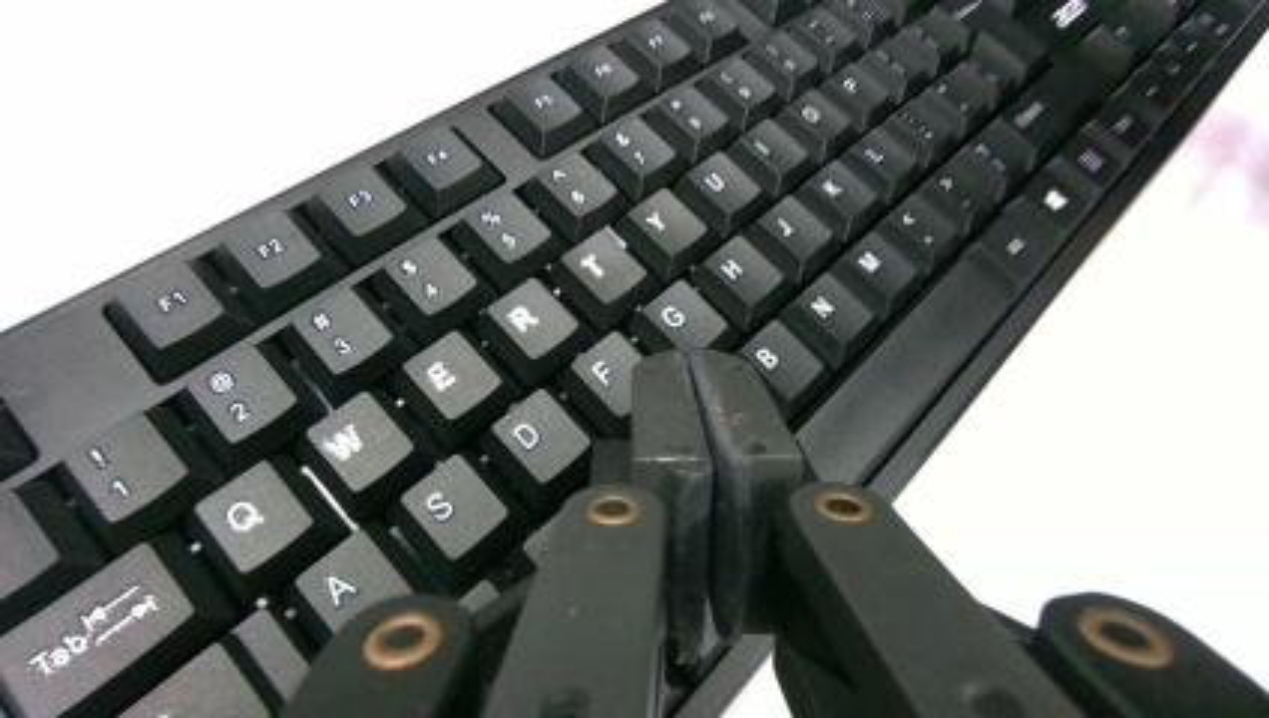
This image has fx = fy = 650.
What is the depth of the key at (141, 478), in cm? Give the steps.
Physical size ≈ 1.8 cm
Endpoints: (109, 432), (172, 523)
Size in pixels = sqrt((172 - 109)^2 + (523 - 432)^2) = 111 px
Depth = focal length * physical size / size in pixels = 650 * 1.8 / 111 = 10.5 cm
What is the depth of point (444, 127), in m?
0.140
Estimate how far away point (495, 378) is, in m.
0.118
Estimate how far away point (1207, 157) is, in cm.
22.3
